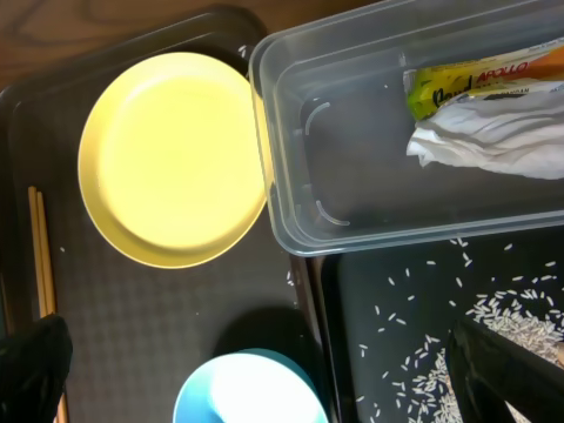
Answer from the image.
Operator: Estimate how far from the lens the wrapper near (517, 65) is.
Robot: 270 mm
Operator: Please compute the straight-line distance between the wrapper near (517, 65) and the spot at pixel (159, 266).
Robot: 309 mm
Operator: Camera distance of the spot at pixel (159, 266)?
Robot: 323 mm
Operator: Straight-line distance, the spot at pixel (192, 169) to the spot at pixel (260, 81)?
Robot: 132 mm
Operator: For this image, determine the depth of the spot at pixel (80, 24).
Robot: 367 mm
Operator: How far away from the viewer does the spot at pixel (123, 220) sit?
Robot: 347 mm
